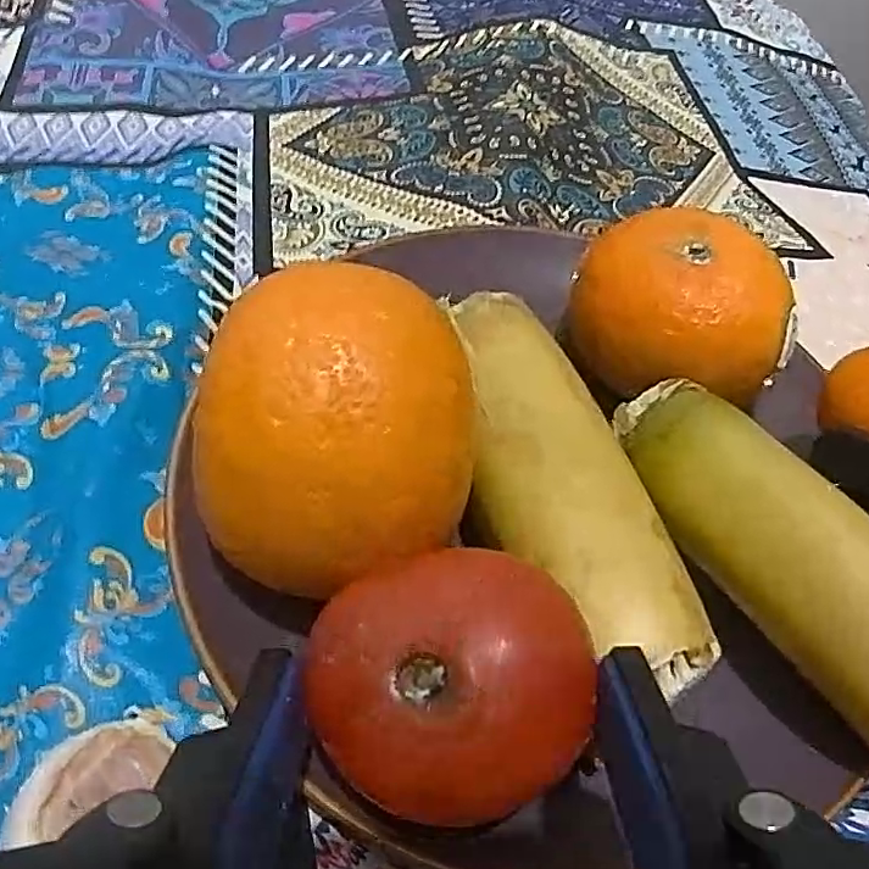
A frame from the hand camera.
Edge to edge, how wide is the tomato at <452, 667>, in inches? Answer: 1.8 inches
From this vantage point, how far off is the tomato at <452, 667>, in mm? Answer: 108 millimeters
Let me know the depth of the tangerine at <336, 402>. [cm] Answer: 12.2 centimeters
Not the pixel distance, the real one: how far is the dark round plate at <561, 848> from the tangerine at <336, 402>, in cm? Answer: 9.3 centimeters
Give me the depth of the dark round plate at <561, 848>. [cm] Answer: 13.1 centimeters
